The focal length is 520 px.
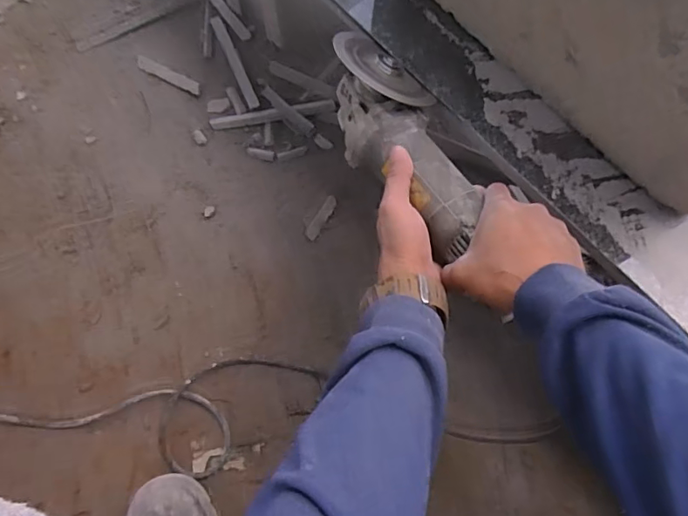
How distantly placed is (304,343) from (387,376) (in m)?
0.332

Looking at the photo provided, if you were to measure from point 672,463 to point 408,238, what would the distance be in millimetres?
227

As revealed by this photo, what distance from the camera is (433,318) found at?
383 mm

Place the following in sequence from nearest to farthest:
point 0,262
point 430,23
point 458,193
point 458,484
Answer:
1. point 458,193
2. point 430,23
3. point 458,484
4. point 0,262

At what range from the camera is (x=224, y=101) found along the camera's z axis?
770 millimetres

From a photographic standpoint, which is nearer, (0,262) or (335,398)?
(335,398)

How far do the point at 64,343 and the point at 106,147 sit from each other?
27.8 centimetres

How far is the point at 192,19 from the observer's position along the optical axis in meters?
0.818

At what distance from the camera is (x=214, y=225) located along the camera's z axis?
70.7 centimetres

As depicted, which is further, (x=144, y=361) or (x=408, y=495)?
(x=144, y=361)

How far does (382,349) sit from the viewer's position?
356 millimetres

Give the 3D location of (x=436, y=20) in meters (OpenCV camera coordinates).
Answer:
(0.089, -0.229, 0.501)

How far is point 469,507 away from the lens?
595 mm

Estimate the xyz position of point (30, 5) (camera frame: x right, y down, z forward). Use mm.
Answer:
(-510, -411, 847)

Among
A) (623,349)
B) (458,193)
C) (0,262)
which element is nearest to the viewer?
(623,349)

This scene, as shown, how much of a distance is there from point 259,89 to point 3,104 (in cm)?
37.8

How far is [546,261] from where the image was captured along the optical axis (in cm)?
35.0

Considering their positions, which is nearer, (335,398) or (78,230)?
(335,398)

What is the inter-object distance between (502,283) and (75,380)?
53.7cm

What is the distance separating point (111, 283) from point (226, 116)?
0.942 ft

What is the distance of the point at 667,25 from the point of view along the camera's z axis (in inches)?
13.21

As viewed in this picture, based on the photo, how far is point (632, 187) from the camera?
1.448 ft

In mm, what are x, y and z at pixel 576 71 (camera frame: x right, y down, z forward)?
(187, -150, 418)
